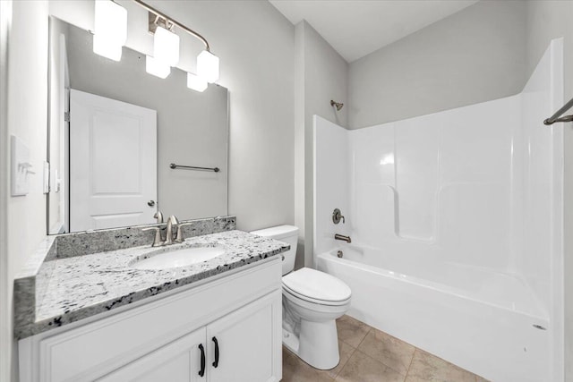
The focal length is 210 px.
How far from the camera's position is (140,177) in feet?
3.62

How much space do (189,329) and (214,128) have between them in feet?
3.70

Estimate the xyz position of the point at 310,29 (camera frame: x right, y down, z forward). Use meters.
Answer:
(0.22, -1.50, 1.99)

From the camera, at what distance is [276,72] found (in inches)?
71.1

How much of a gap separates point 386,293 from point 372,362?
45cm

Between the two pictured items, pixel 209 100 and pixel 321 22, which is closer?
pixel 209 100

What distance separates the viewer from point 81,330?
21.7 inches

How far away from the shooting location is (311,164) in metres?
1.98

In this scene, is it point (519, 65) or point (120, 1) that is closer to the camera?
point (120, 1)

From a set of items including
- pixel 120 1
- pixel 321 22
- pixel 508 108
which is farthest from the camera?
pixel 321 22

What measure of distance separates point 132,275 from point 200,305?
254 millimetres

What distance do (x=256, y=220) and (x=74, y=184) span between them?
1026 mm

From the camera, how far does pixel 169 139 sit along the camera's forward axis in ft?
3.97

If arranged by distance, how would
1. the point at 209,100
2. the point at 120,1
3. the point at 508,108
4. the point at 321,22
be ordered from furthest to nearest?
the point at 321,22 → the point at 508,108 → the point at 209,100 → the point at 120,1

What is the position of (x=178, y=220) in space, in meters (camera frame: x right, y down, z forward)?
(-0.62, 0.17, 1.23)

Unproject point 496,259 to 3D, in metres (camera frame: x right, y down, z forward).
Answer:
(1.65, 0.54, 1.69)

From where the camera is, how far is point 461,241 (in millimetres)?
1834

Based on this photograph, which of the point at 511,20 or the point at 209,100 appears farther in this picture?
the point at 511,20

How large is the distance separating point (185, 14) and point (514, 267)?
2841mm

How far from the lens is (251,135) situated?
1620 mm

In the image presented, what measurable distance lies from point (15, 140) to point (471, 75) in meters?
2.71

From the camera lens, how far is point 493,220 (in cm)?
171

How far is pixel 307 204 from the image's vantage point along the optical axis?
76.2 inches
